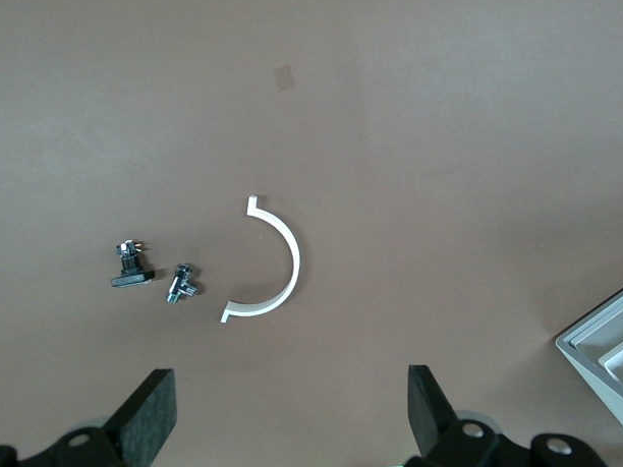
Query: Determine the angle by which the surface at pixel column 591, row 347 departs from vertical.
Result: 5 degrees
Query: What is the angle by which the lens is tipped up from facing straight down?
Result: 13 degrees
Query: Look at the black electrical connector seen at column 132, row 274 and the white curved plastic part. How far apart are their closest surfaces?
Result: 0.11 m
